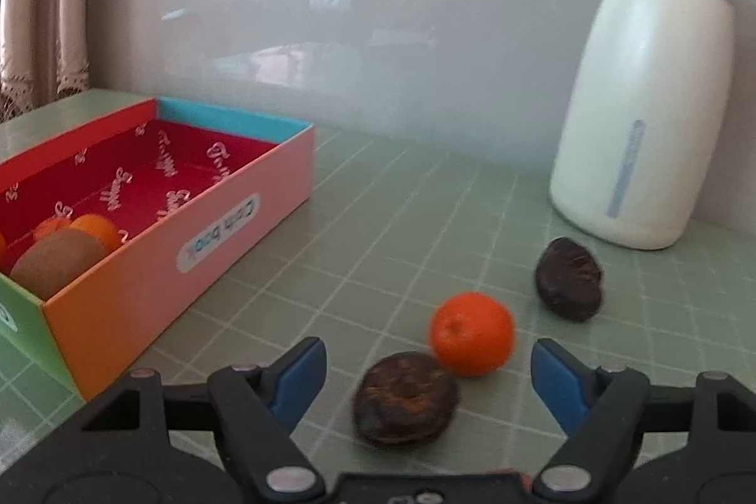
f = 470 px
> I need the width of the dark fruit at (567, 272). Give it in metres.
0.044 metres
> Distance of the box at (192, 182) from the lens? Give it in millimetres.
344 millimetres
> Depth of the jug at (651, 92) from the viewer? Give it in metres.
0.301 metres
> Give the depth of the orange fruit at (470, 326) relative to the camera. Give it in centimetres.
20.5 centimetres
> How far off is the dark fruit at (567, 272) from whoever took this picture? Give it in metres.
0.265 metres
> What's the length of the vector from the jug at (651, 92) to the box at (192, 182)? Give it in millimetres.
361 millimetres
